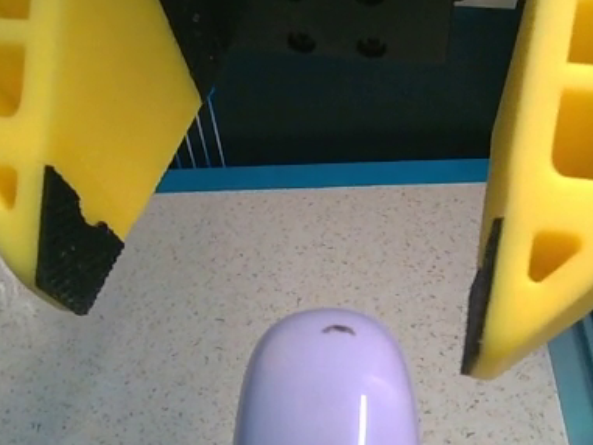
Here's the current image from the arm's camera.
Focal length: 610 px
Operator: How far from the camera would you say point (3, 25) is?
A. 17 cm B. 8 cm C. 12 cm D. 25 cm
Robot: B. 8 cm
Operator: Range to point (576, 14)?
A. 7 cm B. 11 cm
Robot: A. 7 cm
Operator: What depth would a depth sensor at the camera report for point (382, 399)? No need to be exact.
Robot: 6 cm
Operator: Tell me if point (385, 212) is beyond 28 cm from the camera.
A. Yes B. No
Robot: A. Yes
